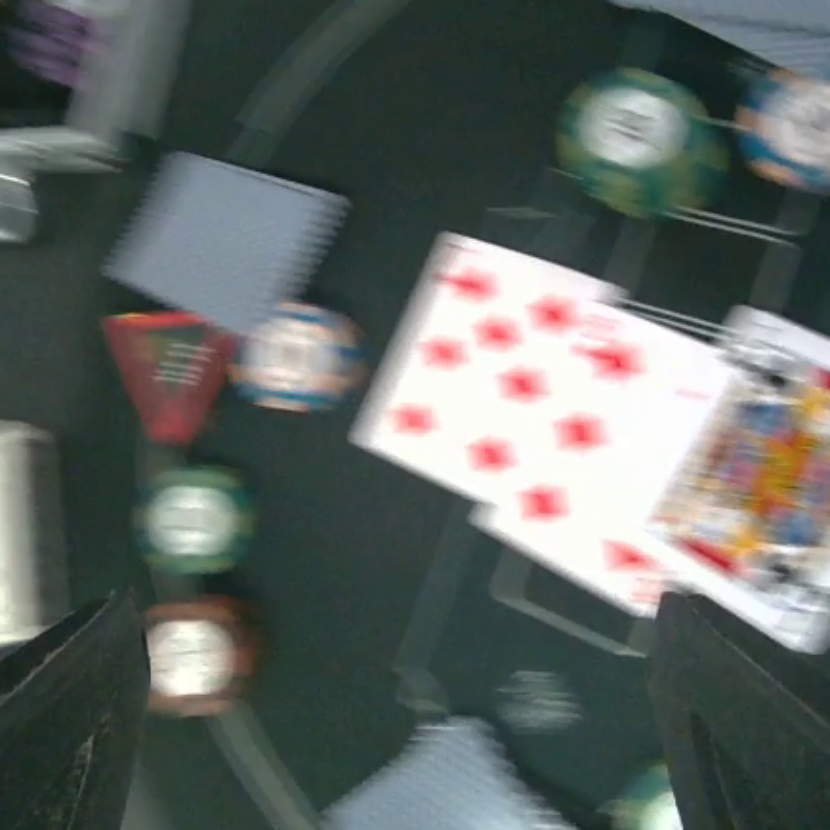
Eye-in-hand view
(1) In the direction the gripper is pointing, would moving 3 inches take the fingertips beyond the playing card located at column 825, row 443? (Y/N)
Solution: N
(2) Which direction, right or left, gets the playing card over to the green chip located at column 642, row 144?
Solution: left
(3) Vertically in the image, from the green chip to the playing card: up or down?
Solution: down
